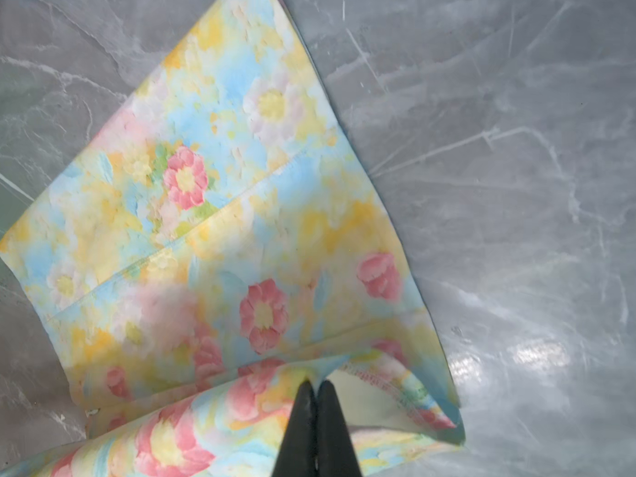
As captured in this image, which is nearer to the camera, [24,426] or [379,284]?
[379,284]

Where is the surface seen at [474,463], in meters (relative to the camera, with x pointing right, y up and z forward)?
(0.105, -0.142, 0.217)

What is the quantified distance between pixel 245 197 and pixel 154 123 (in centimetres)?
10.8

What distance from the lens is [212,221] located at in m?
0.259

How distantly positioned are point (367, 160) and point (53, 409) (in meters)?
0.429

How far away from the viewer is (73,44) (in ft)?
0.946

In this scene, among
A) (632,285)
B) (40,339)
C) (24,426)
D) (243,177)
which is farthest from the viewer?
(24,426)

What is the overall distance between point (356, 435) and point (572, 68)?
222 mm

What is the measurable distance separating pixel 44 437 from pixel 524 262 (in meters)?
0.518

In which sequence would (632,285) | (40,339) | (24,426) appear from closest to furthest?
(632,285)
(40,339)
(24,426)

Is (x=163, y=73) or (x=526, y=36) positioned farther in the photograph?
(x=163, y=73)

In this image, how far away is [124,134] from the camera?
0.279 metres

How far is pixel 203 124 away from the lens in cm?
25.1

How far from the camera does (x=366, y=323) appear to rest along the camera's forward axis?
0.228 meters

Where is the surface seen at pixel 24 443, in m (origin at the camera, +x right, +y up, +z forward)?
(-0.352, -0.230, 0.380)

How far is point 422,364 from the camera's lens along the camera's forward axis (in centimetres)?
22.0

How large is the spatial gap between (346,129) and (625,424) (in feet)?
0.781

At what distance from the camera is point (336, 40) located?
0.693 ft

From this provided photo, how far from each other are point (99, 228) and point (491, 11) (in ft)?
1.190

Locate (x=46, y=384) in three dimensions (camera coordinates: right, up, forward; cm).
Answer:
(-30.7, -15.4, 35.4)

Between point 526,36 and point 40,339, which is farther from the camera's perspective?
point 40,339

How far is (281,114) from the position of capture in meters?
0.229

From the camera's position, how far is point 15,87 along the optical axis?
32.0 centimetres
